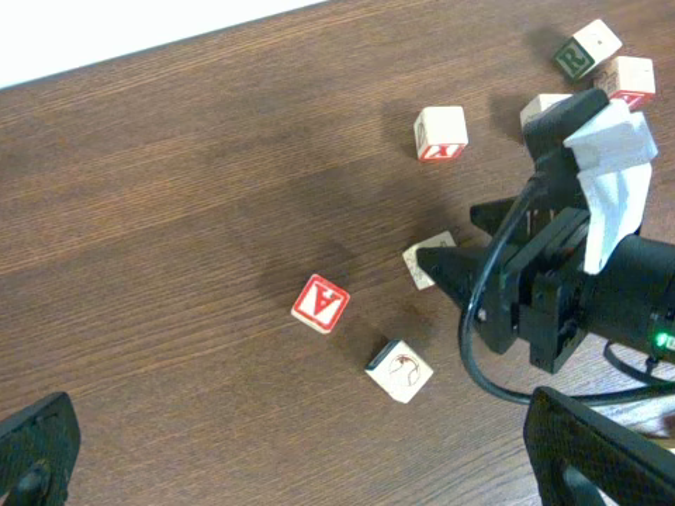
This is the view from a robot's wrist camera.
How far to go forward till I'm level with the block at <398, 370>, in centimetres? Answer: 16.9
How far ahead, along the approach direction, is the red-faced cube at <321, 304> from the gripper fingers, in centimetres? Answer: 19.3
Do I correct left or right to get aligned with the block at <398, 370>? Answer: right
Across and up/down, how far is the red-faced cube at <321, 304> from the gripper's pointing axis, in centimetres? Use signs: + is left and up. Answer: (-1.1, -9.5)
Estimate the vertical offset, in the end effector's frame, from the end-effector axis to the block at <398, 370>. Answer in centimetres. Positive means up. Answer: -13.1
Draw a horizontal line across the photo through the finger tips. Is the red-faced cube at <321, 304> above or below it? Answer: above
